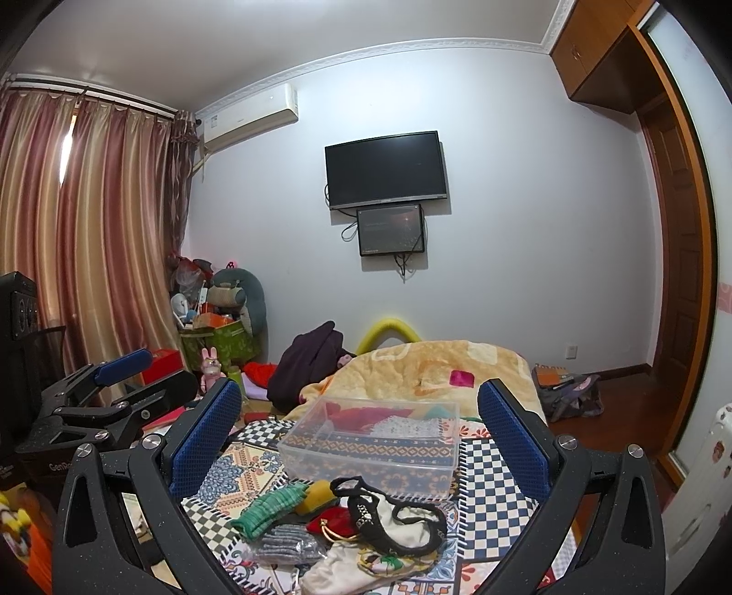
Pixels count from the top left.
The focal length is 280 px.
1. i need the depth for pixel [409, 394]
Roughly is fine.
3 ft.
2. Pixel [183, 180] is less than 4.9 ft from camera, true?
No.
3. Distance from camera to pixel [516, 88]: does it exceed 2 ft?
Yes.
